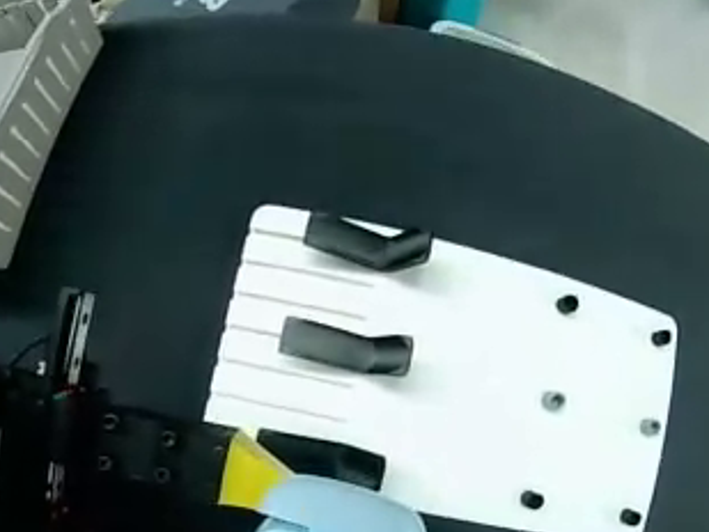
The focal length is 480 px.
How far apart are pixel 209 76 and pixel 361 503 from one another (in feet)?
1.06

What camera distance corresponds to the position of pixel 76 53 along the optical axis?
314mm

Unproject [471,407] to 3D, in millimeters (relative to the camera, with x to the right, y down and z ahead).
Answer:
(70, 78, 268)

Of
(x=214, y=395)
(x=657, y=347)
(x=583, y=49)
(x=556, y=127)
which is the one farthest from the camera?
(x=583, y=49)

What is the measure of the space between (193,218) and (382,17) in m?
1.01

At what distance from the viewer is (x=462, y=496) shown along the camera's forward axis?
252mm

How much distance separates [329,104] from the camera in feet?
1.09

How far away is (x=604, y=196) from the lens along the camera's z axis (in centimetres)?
32.4

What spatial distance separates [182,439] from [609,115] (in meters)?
0.39

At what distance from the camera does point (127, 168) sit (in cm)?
31.2

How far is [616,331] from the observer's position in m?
0.29

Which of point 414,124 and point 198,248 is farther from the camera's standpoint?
point 414,124

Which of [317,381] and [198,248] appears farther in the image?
[198,248]

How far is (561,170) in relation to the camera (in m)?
0.33

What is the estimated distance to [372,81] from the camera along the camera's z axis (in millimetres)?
339

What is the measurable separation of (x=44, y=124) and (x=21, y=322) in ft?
0.49

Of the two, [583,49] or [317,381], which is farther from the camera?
[583,49]

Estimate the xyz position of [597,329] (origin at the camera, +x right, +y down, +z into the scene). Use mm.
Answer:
(159, 31, 287)

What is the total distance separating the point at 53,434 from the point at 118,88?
0.30m

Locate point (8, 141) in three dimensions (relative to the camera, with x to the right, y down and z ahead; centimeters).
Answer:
(-21.9, -10.1, 25.8)

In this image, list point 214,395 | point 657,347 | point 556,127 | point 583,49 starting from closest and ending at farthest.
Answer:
point 214,395
point 657,347
point 556,127
point 583,49

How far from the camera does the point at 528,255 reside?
30.5 centimetres

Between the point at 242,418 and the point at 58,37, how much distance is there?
0.997 feet
